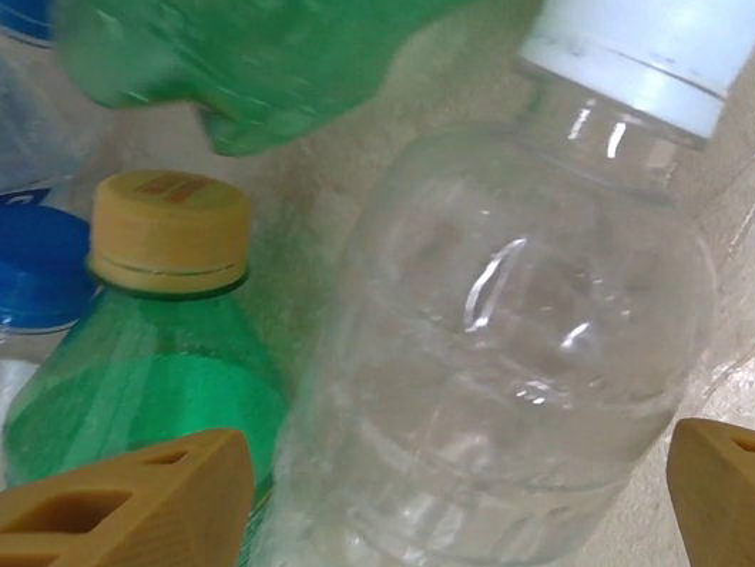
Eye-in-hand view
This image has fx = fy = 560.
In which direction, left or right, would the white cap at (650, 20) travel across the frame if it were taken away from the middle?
right
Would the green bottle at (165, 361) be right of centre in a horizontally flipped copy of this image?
yes
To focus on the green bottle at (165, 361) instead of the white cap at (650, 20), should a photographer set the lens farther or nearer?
farther
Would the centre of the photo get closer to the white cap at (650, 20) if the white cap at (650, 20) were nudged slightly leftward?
yes
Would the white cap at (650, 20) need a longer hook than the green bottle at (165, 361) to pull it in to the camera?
no
